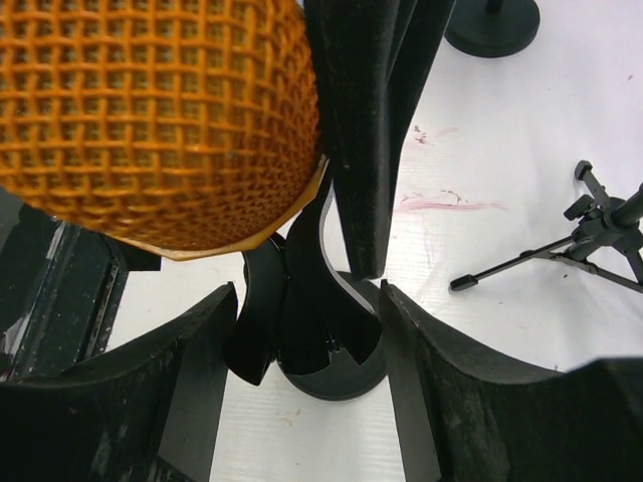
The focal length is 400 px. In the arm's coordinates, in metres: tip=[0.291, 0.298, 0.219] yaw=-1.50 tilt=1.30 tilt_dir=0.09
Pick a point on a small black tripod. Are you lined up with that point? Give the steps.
Small black tripod: pixel (608, 223)
Spot straight below the gripper: (308, 295)
Error right in the image ~ 0.195 m
Error up in the image ~ 0.077 m
Image right, in the arm's axes = (cos(yaw), sin(yaw)) = (cos(-1.50), sin(-1.50)) = (0.071, -0.997)
Image up, in the arm's axes = (-sin(yaw), cos(yaw)) = (0.997, 0.071)
Move = error right * image right + error up * image up = 0.195 * (0.071, -0.997) + 0.077 * (0.997, 0.071) = (0.091, -0.189) m
Goal = tip + move = (0.291, 0.298) + (0.091, -0.189) = (0.382, 0.109) m
Length of the move = sqrt(0.091**2 + (-0.189)**2) = 0.210 m
Lined up (within 0.02 m)? 0.210 >= 0.02, so no
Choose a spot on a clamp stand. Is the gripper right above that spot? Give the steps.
Clamp stand: pixel (485, 27)
Spot straight below the gripper: (308, 295)
Error right in the image ~ 0.182 m
Error up in the image ~ 0.367 m
Image right, in the arm's axes = (cos(yaw), sin(yaw)) = (cos(-1.50), sin(-1.50)) = (0.071, -0.997)
Image up, in the arm's axes = (-sin(yaw), cos(yaw)) = (0.997, 0.071)
Move = error right * image right + error up * image up = 0.182 * (0.071, -0.997) + 0.367 * (0.997, 0.071) = (0.379, -0.155) m
Goal = tip + move = (0.291, 0.298) + (0.379, -0.155) = (0.670, 0.143) m
Length of the move = sqrt(0.379**2 + (-0.155)**2) = 0.409 m
Lined up (within 0.02 m)? 0.409 >= 0.02, so no
